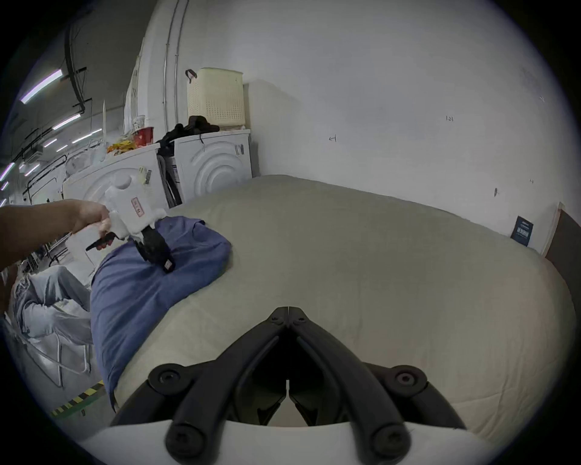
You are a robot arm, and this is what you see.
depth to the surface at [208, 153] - 35.0in
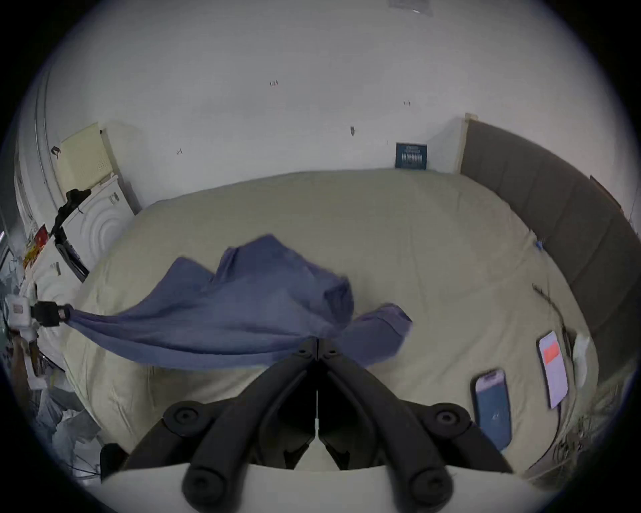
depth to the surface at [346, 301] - 12.6in
